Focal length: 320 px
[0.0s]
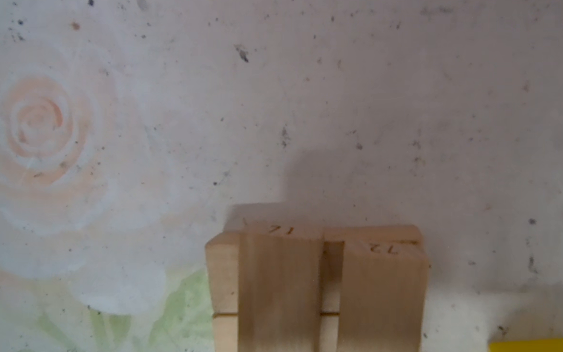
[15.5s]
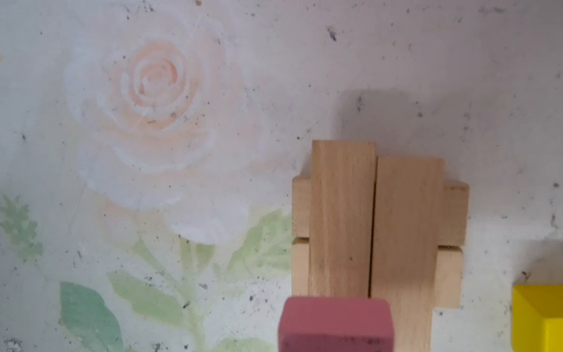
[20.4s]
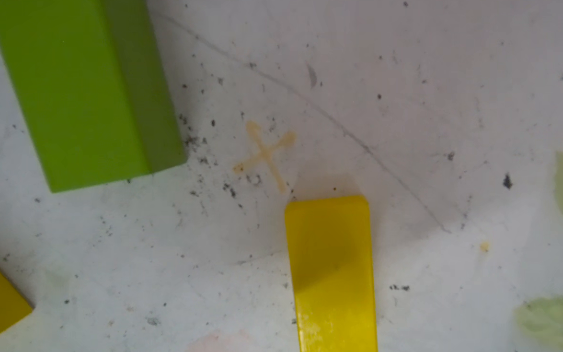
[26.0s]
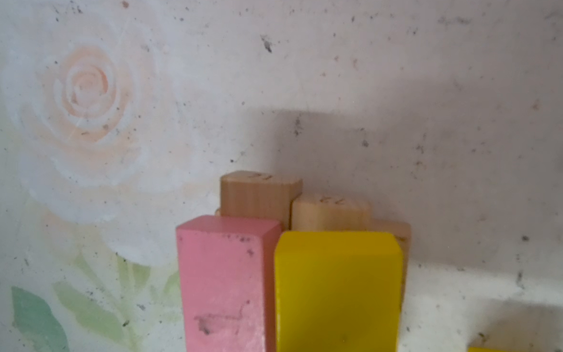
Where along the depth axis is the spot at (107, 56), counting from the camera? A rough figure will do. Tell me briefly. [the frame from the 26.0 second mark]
Its depth is about 16 centimeters.
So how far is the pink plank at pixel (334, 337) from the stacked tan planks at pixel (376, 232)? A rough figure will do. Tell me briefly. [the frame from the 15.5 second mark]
I'd say 5 centimeters.
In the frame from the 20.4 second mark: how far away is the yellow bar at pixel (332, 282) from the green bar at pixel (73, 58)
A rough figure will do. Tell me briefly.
That's roughly 10 centimeters.
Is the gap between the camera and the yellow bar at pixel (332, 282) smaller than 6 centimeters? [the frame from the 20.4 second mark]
Nope
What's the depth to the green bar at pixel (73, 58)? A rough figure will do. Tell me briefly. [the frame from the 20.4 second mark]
The camera is 10 centimeters from the green bar at pixel (73, 58).
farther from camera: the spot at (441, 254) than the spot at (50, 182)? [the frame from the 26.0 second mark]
Nope
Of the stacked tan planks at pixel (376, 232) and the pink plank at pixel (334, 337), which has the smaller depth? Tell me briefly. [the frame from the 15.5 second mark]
The pink plank is nearer the lens.
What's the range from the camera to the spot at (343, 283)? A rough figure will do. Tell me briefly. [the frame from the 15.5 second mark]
I'd estimate 12 centimeters.
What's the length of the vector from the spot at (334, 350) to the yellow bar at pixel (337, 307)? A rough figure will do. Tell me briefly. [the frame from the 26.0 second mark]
roughly 1 centimeter
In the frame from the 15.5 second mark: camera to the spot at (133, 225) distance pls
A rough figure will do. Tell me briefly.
The spot at (133, 225) sits about 18 centimeters away.
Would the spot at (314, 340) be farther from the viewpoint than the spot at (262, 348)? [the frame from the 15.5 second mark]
Nope
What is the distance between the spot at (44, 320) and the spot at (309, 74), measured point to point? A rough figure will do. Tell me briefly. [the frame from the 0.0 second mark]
The distance is about 15 centimeters.
